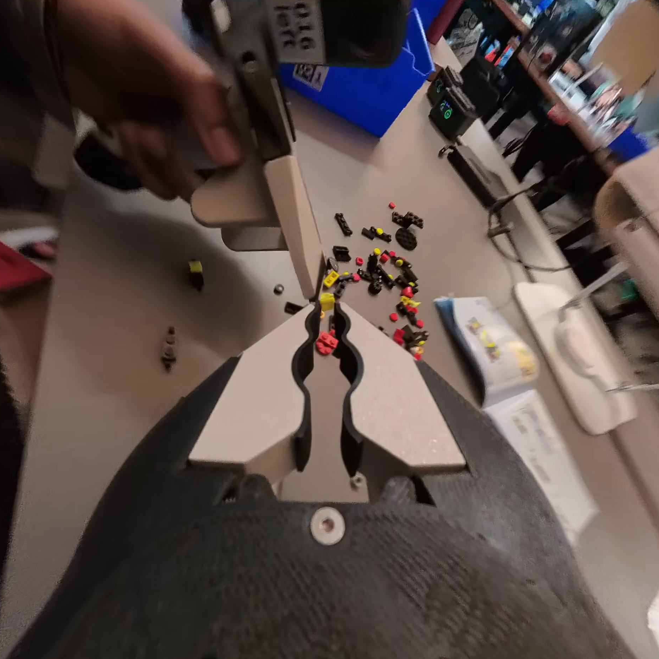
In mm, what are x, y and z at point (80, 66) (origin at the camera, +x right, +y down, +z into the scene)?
(-128, -136, 146)

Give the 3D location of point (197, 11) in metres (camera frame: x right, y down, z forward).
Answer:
(-0.156, -0.378, 0.338)

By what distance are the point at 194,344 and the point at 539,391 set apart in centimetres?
39.3

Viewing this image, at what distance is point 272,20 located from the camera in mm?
163

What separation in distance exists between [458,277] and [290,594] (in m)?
0.397

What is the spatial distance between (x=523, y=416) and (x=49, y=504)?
1.270ft

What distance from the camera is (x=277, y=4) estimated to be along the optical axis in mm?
156

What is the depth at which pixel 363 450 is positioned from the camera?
0.231 ft

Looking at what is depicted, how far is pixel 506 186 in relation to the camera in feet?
2.000

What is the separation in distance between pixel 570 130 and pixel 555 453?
1.956 meters

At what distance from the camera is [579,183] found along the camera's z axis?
58.99 inches

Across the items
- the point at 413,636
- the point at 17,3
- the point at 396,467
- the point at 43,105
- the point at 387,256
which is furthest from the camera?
the point at 387,256

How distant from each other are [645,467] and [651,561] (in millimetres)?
128

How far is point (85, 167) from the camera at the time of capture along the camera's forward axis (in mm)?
164

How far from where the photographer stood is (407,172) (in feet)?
1.436

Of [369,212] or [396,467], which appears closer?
[396,467]

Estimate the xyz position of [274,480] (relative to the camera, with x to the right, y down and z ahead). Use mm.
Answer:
(-14, 39, 73)

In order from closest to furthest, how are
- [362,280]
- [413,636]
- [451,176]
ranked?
[413,636]
[362,280]
[451,176]

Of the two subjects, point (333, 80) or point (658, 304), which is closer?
point (658, 304)

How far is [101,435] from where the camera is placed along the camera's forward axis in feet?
0.508

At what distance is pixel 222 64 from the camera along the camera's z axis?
0.351 metres

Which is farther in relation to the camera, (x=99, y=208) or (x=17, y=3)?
(x=99, y=208)

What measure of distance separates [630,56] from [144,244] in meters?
2.294
